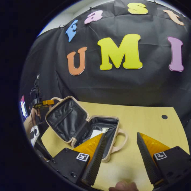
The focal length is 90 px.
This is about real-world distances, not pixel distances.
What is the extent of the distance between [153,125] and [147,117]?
0.10 metres

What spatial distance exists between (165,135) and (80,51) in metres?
1.10

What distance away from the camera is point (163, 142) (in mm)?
312

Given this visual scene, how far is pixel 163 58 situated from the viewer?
0.48m

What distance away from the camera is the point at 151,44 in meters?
0.48

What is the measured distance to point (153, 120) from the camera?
1.663 feet

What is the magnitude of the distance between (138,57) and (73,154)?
760mm

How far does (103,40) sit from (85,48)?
203mm

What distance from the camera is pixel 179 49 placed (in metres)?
0.36

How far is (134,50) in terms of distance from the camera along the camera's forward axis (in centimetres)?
58.0

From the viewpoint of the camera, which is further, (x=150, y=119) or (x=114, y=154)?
(x=150, y=119)

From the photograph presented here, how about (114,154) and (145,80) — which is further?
(145,80)

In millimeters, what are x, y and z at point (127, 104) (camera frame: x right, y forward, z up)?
(320, 825, -96)

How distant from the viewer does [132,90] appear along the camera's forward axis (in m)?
0.73

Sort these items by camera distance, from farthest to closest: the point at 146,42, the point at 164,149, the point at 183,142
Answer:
the point at 146,42, the point at 183,142, the point at 164,149

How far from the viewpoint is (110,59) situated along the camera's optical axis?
0.72 m

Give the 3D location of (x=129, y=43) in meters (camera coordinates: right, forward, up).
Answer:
(0.242, 0.572, 0.499)

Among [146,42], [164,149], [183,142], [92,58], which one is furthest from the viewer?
[92,58]

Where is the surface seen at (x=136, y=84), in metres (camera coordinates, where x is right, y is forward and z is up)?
(0.343, 0.698, 0.113)

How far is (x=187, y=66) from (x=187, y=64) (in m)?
0.02

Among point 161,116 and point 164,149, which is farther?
point 161,116

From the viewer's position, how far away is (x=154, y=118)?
525 millimetres

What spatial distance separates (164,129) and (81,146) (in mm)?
567
